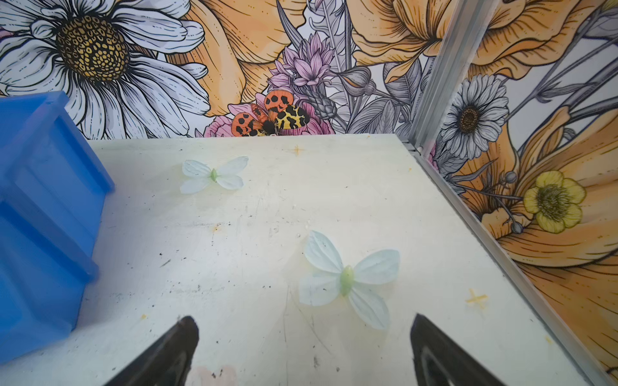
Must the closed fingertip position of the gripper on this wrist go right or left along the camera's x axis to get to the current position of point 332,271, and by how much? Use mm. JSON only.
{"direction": "right", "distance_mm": 31}

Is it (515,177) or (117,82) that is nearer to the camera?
(515,177)

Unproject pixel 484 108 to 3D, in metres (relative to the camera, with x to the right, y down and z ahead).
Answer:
(0.270, -0.133, 0.321)

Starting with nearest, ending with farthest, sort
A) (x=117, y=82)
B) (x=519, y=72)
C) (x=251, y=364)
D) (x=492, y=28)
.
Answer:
1. (x=251, y=364)
2. (x=519, y=72)
3. (x=492, y=28)
4. (x=117, y=82)

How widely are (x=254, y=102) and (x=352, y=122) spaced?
0.631 ft

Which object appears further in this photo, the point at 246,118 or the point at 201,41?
the point at 246,118

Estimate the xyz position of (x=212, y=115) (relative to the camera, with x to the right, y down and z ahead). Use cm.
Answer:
(-17.0, -15.2, 40.3)

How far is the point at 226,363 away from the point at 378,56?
17.23 inches

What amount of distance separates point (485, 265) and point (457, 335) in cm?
9.0

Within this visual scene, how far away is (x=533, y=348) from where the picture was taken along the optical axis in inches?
6.99

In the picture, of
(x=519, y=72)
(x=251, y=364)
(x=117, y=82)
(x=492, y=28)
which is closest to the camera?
(x=251, y=364)

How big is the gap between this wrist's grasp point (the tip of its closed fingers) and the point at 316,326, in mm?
104

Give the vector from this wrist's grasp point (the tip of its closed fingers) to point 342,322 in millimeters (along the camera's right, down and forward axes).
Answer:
(35, 47, 94)

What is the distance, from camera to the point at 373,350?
0.571ft

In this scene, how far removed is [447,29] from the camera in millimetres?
345

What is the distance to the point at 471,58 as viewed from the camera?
0.339 meters

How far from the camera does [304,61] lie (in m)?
0.358

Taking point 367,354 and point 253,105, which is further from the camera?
point 253,105

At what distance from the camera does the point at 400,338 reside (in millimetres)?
180

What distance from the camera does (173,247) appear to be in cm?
23.8

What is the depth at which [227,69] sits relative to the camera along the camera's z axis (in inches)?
13.98

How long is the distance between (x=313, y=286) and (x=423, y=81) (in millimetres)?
397

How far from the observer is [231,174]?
327mm

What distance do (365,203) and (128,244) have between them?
0.934ft

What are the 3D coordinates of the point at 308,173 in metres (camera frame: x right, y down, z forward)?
(0.008, -0.042, 0.333)

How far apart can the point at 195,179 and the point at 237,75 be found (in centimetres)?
18.0

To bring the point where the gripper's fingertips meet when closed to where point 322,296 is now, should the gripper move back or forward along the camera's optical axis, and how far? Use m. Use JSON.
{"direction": "forward", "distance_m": 0.109}
